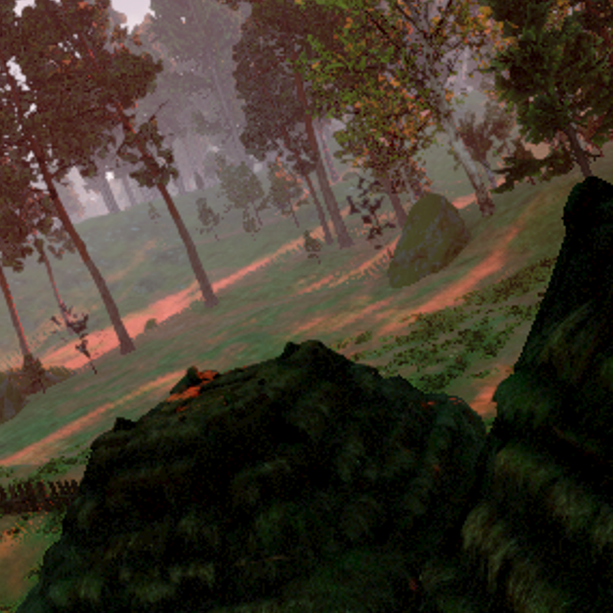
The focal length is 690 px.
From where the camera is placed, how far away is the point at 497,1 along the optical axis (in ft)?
112

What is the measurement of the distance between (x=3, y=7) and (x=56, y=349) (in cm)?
3427

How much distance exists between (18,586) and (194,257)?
43.4 m

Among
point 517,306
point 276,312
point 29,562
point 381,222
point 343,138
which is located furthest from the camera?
point 381,222

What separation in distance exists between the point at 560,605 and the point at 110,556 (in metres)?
7.23

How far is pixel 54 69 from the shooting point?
58853 mm

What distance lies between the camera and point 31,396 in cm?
5732

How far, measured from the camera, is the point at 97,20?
61357mm

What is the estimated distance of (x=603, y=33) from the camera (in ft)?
121

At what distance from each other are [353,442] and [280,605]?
293 cm

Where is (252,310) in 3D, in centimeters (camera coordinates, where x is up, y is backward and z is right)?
(-16, -5943, -475)

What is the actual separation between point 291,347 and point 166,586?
4.44 metres

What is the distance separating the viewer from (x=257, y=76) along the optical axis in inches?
2906

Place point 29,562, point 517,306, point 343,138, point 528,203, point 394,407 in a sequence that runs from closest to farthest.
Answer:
point 394,407 < point 29,562 < point 517,306 < point 528,203 < point 343,138

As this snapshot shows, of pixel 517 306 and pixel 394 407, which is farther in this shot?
pixel 517 306

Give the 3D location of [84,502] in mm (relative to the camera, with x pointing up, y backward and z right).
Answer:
(-3053, -10935, -3521)

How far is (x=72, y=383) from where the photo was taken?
56.0 m

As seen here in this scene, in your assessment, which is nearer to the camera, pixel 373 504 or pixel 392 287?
pixel 373 504

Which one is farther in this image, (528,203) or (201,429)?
(528,203)

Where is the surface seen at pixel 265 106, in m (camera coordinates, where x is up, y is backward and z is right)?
(21.39, -71.63, -4.43)

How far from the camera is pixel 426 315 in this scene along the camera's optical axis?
38.1 meters

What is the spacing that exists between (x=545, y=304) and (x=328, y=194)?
65.8 metres

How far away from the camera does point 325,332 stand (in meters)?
42.6
